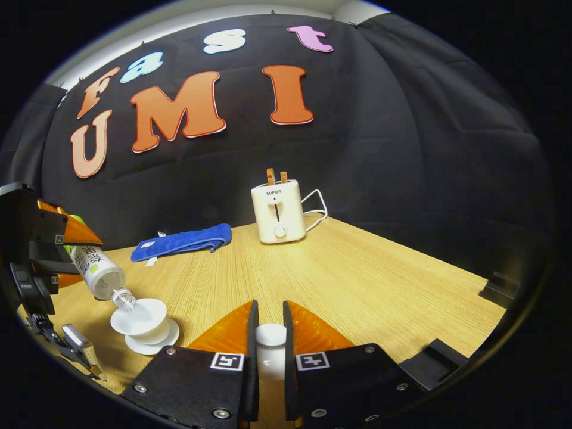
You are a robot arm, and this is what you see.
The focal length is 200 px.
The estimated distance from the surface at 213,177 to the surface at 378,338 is 69.3 cm.
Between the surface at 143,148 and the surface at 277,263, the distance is 68.6 cm.
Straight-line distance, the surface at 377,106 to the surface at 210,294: 89.6 cm.
